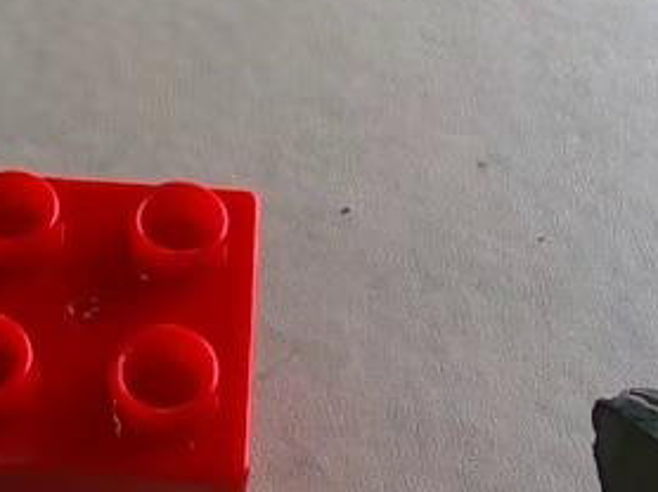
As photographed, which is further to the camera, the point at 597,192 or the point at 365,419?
the point at 597,192

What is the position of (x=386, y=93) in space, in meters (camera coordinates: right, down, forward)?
(0.009, -0.024, 0.155)

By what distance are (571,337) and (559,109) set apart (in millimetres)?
43

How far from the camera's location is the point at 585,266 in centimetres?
14.1

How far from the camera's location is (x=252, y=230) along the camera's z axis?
9.3 cm

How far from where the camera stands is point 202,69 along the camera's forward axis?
0.152 m

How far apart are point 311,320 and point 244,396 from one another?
0.162 ft

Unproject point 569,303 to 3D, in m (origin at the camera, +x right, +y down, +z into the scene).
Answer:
(0.033, 0.008, 0.137)

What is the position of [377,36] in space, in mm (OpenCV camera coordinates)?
(7, -35, 162)

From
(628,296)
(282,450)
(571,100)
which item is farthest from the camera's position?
(571,100)

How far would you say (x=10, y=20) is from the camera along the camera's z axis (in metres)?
0.153

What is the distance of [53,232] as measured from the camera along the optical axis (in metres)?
0.087

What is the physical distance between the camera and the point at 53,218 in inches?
3.41

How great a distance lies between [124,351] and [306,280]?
2.15 inches

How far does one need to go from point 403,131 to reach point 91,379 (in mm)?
82

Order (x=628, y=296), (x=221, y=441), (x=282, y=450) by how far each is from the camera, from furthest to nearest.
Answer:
1. (x=628, y=296)
2. (x=282, y=450)
3. (x=221, y=441)

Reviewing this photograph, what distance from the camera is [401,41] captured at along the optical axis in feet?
0.533

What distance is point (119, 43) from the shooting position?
15.3cm

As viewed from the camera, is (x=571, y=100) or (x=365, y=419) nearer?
(x=365, y=419)

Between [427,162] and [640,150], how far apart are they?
1.36 inches

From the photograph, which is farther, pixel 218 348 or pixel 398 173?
pixel 398 173

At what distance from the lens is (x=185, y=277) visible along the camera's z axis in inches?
3.48

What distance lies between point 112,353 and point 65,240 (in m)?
0.013
